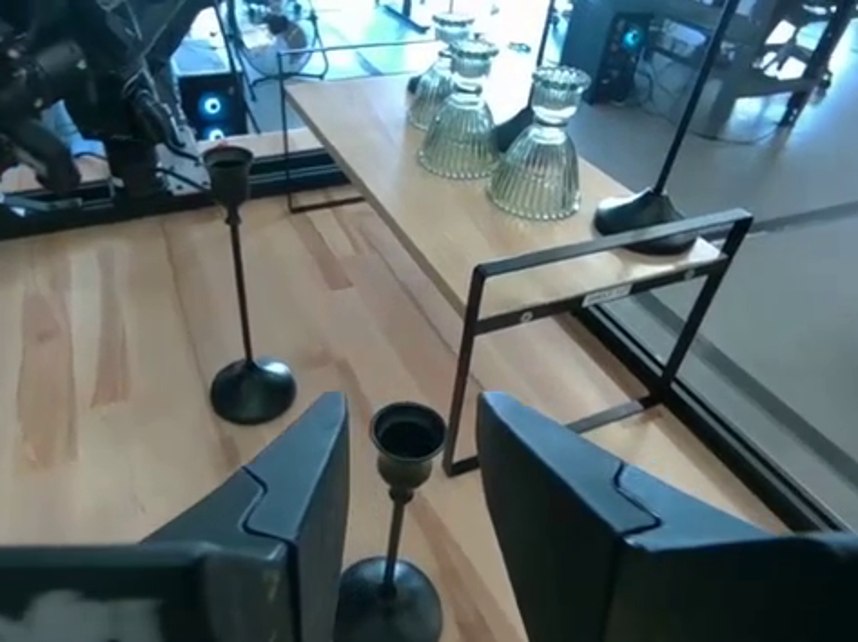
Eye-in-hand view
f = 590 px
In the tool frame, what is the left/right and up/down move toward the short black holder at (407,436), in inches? 0.2 inches right, 3.2 inches down
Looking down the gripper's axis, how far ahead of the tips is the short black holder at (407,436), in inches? 5.0 inches
